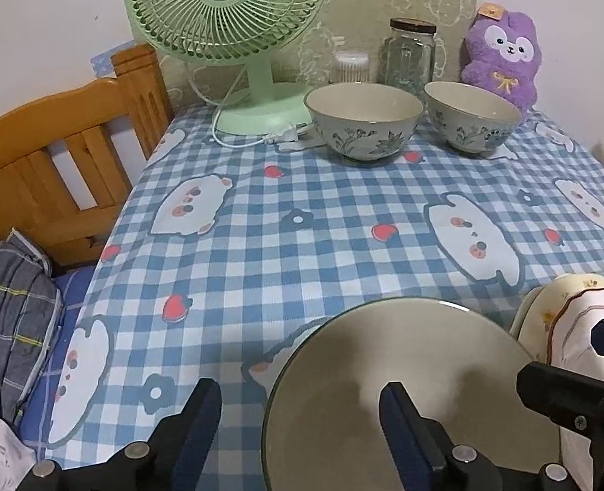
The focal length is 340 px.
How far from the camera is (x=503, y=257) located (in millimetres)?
258

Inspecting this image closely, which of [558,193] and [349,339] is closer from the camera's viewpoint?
[349,339]

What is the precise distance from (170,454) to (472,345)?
133 millimetres

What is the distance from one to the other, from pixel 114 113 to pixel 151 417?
0.548 m

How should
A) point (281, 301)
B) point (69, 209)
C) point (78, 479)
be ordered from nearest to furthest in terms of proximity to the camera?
point (78, 479)
point (281, 301)
point (69, 209)

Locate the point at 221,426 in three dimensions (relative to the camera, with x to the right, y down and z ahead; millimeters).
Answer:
(-49, 107, 176)

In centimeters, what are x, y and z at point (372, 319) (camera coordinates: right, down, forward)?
(3.2, 3.2, 14.4)

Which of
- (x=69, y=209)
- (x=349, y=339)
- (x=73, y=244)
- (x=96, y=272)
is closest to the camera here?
(x=349, y=339)

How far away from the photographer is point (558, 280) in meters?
0.187

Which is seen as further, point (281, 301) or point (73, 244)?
point (73, 244)

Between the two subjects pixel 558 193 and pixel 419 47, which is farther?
pixel 419 47

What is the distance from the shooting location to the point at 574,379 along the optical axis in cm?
7.8

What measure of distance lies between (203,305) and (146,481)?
0.614ft

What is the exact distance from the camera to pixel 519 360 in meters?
0.123

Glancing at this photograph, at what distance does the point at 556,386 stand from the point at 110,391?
0.255 m

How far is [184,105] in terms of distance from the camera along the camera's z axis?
22.10 inches

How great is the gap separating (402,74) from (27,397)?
3.036 ft

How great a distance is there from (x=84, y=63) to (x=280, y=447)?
0.669 meters

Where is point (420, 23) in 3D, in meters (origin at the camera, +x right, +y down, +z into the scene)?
(0.178, -0.350, 0.412)

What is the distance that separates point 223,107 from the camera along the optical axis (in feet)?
1.525

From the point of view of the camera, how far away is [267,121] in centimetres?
42.8

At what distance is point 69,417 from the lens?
0.572 ft

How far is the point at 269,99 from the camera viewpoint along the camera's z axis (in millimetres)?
458
